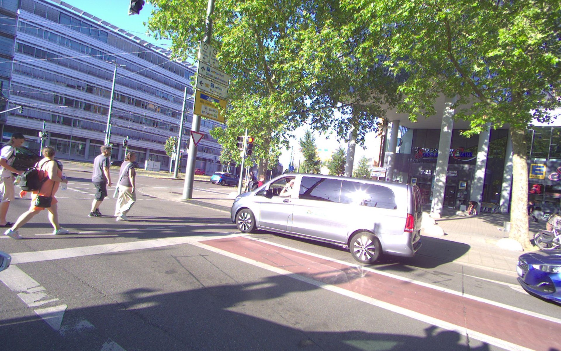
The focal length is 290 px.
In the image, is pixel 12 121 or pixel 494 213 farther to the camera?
pixel 12 121

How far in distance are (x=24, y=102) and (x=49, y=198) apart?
189 feet

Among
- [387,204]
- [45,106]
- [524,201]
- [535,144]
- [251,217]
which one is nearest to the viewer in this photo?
[387,204]

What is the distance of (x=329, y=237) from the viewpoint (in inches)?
272

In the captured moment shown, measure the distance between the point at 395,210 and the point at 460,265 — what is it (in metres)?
2.94

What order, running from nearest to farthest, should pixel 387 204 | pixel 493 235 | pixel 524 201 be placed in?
pixel 387 204
pixel 524 201
pixel 493 235

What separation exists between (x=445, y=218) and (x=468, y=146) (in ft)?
92.8

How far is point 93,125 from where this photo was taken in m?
54.7

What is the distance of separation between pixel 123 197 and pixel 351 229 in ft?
19.1

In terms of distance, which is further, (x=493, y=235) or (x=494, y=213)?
(x=494, y=213)

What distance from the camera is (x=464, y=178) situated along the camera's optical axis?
30579 mm

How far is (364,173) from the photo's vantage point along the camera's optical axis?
175 feet

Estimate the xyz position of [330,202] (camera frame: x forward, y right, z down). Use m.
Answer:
(6.96, 1.17, 0.44)

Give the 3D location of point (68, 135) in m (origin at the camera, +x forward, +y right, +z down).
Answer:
(51.77, -38.34, -8.25)

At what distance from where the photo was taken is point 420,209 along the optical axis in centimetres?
657

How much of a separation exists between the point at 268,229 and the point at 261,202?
29.5 inches

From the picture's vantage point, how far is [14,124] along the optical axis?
46.3 m

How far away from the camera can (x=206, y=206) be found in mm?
13142

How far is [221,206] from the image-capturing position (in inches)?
543

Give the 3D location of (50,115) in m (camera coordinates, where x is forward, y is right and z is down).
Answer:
(49.57, -39.70, -11.12)

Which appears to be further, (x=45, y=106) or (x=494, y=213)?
(x=45, y=106)

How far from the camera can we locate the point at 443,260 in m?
7.97

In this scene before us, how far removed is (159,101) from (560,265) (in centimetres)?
7084
